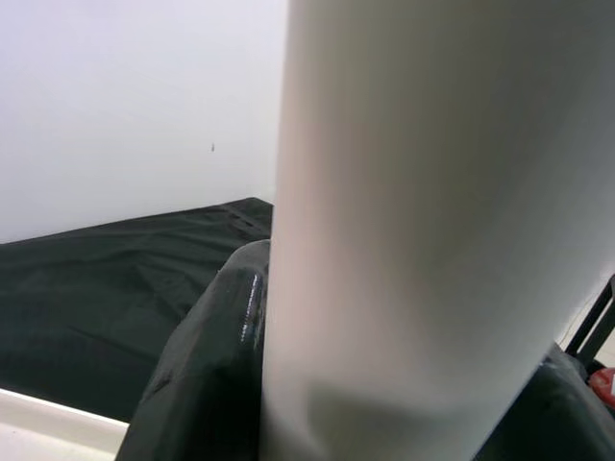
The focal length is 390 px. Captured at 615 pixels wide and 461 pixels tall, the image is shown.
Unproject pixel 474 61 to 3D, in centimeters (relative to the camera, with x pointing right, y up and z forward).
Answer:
(1.9, 1.9, 4.3)

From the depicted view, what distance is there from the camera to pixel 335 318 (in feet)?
0.20

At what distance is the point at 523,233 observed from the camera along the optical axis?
0.05m

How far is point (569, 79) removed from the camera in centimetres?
4.2

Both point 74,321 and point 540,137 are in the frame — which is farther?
point 74,321

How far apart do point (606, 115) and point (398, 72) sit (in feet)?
0.08

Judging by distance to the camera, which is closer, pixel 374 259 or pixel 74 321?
pixel 374 259

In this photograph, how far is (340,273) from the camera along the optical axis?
5.8cm

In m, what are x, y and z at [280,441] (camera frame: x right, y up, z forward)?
(-0.004, -0.033, 0.062)

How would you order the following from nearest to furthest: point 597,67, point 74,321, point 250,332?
point 597,67 < point 250,332 < point 74,321

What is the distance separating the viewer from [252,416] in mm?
61

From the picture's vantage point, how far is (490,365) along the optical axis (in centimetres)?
6.1

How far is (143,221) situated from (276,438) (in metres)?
0.73

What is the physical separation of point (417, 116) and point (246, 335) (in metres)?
0.04

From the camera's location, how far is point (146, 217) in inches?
29.16

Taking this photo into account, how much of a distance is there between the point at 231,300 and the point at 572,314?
0.06 metres

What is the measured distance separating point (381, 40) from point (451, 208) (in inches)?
0.86

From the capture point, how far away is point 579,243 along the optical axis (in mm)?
52

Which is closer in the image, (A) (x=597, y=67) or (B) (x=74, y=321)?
(A) (x=597, y=67)

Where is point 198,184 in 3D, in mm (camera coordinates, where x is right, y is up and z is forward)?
(-216, 93, 794)

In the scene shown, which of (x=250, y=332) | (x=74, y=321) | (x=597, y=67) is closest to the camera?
(x=597, y=67)

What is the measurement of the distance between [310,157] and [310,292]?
0.068ft

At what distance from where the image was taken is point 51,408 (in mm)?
321
